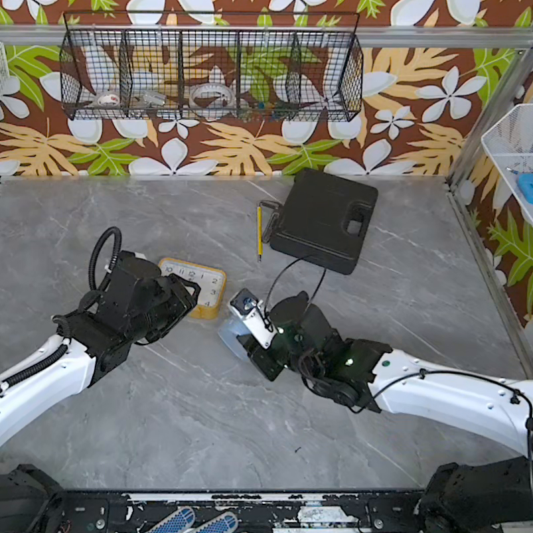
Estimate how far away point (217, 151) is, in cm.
121.8
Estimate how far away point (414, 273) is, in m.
1.060
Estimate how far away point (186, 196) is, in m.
1.208
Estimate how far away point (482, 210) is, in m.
1.173
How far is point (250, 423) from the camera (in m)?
0.858
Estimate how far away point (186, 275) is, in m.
1.016
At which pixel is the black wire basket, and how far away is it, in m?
(182, 65), 0.982 m
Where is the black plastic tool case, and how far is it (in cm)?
(322, 220), 106.9 cm
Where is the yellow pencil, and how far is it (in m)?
(260, 216), 1.152 m
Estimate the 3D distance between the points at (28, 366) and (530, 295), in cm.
98.0
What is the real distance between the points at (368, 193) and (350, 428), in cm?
53.6
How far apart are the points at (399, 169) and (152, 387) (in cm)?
83.0
